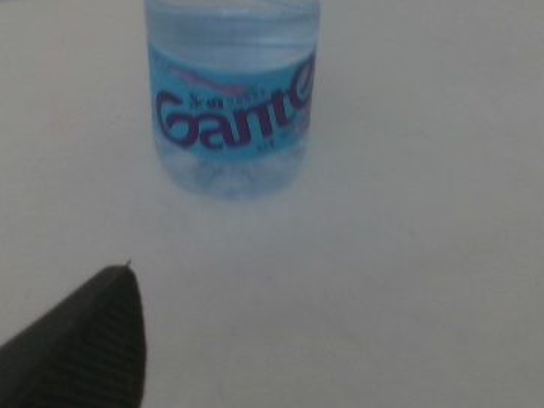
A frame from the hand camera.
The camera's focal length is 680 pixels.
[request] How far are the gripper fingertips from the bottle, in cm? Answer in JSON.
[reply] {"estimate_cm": 13.6}
